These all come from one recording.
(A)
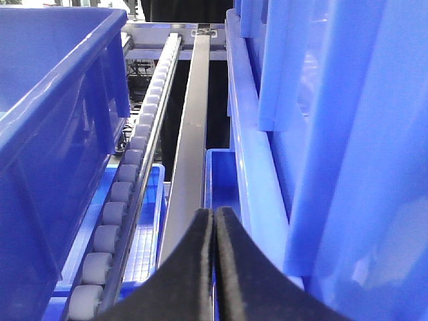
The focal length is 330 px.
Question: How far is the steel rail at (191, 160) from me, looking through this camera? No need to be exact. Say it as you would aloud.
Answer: Forty-four centimetres

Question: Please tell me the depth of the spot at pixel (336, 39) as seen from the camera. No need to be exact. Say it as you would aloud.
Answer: Twelve centimetres

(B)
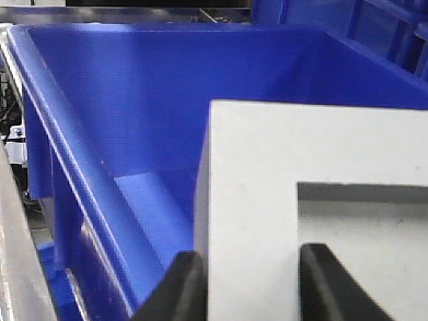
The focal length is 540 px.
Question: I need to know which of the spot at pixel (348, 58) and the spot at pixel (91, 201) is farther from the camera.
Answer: The spot at pixel (348, 58)

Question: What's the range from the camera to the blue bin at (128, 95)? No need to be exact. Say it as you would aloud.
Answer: Fifty-four centimetres

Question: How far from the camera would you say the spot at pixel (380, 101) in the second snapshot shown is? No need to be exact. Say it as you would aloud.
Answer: Fifty-four centimetres

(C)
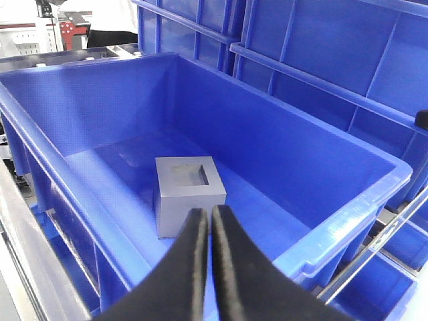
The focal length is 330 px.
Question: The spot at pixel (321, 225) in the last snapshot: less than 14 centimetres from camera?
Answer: Nope

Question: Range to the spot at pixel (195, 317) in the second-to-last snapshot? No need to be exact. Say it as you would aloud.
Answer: Ten centimetres

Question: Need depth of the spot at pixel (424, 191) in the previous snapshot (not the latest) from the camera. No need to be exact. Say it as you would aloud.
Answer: Thirteen centimetres

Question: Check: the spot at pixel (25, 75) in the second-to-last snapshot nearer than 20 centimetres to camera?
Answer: Nope

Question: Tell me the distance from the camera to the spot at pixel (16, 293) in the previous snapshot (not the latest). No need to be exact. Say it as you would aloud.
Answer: Thirty-six centimetres

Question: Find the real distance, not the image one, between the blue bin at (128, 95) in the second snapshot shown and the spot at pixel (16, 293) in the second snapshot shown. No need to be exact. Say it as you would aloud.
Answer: Twenty-four centimetres

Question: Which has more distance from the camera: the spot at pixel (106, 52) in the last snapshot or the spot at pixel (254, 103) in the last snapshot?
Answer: The spot at pixel (106, 52) in the last snapshot

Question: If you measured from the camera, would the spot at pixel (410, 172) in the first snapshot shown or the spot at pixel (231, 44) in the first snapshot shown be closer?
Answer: The spot at pixel (410, 172) in the first snapshot shown

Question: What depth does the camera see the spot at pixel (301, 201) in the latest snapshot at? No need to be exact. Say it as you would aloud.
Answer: Fifty-two centimetres

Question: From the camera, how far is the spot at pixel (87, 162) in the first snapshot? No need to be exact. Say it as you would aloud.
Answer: Thirty-six centimetres

